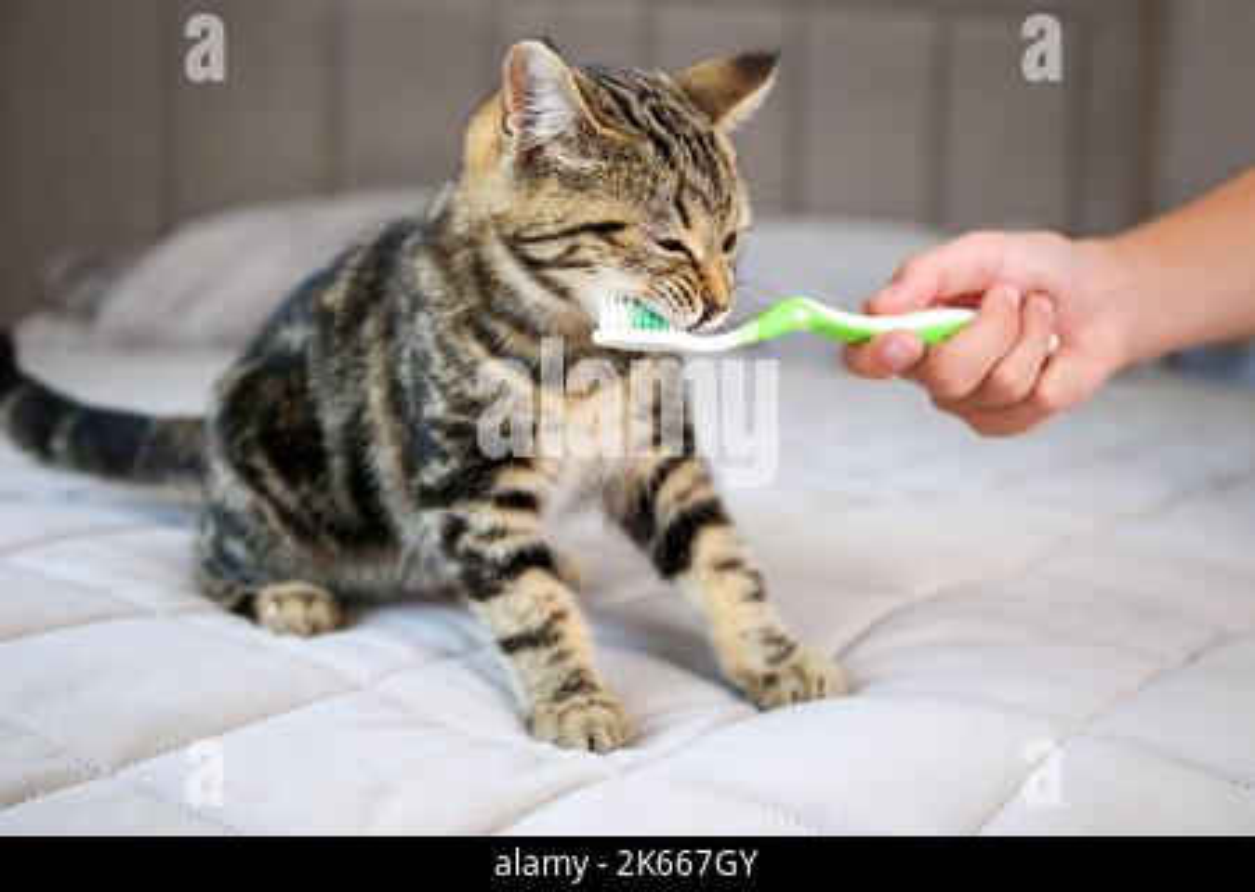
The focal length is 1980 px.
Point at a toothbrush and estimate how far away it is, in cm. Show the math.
Position in the image: (765, 327)
Edges: (592, 335), (974, 316)
Size in pixels = √((974 - 592)² + (335 - 316)²) = 382 px
Real size ≈ 15.0 cm
Distance from the camera = focal length · real size / size in pixels = 1980 · 15.0 / 382 = 77.7 cm
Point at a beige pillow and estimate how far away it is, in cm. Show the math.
Position in the image: (238, 268)
Edges: (96, 330), (422, 190)
Size in pixels = √((422 - 96)² + (330 - 190)²) = 355 px
Real size ≈ 28.0 cm
Distance from the camera = focal length · real size / size in pixels = 1980 · 28.0 / 355 = 156.2 cm
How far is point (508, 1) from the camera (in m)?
1.751
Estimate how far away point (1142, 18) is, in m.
1.811
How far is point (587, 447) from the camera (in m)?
0.836
